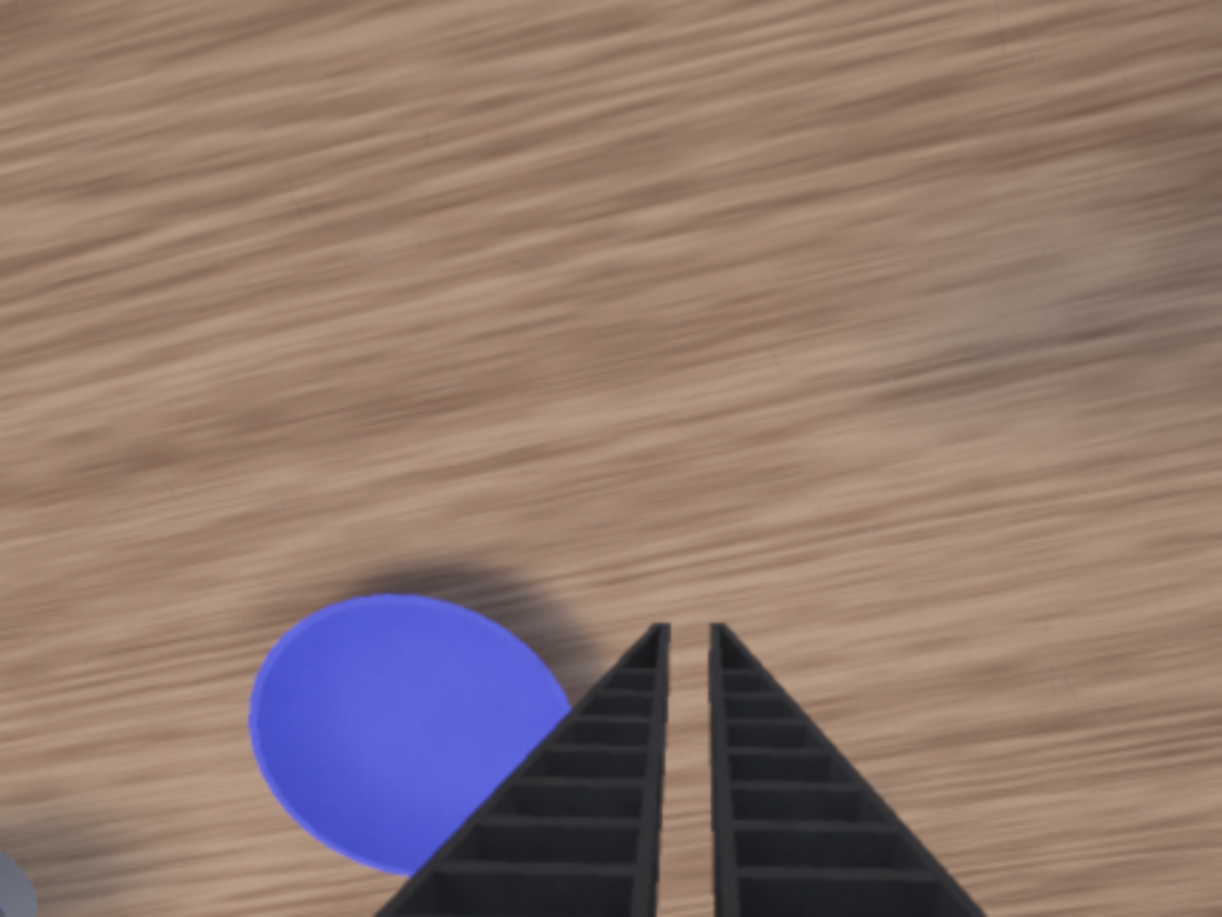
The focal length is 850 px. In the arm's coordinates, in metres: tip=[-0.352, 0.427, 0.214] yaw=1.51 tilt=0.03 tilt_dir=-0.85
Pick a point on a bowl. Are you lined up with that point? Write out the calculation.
Bowl: pixel (395, 724)
Where the gripper would land: (699, 472)
Gap right in the picture ~ -0.114 m
Gap up in the picture ~ -0.100 m
Picture right, in the arm's axes = (cos(yaw), sin(yaw)) = (cos(1.51), sin(1.51)) = (0.061, 0.998)
Picture up, in the arm's axes = (-sin(yaw), cos(yaw)) = (-0.998, 0.061)
Move = gap right * picture right + gap up * picture up = -0.114 * (0.061, 0.998) + (-0.100) * (-0.998, 0.061) = (0.093, -0.120) m
Target = tip + move = (-0.352, 0.427) + (0.093, -0.120) = (-0.259, 0.307) m
Length of the move = sqrt(0.093**2 + (-0.120)**2) = 0.152 m
Lined up (within 0.02 m)? 0.152 >= 0.02, so no
